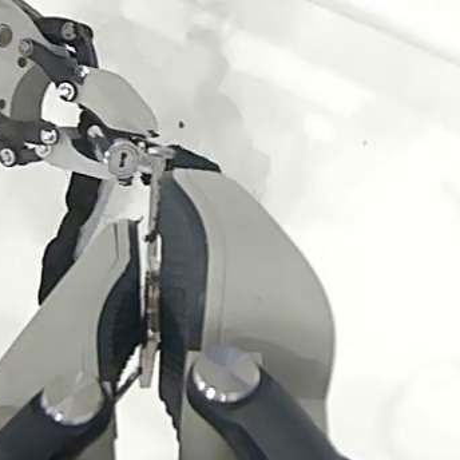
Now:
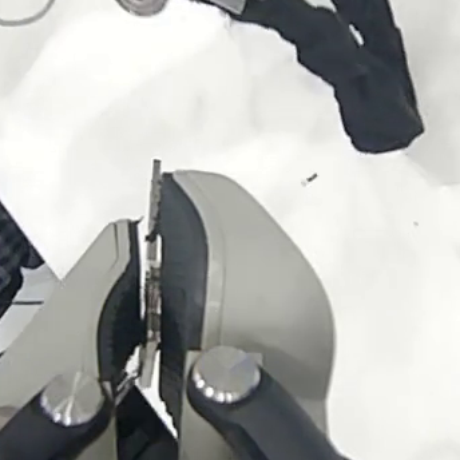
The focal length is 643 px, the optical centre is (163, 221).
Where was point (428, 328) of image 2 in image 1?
hidden
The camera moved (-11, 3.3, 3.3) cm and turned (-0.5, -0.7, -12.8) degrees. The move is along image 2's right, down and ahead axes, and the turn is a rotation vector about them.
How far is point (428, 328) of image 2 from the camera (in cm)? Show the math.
In image 1: hidden, so can't triangulate
Estimated depth ≈ 38.2 cm
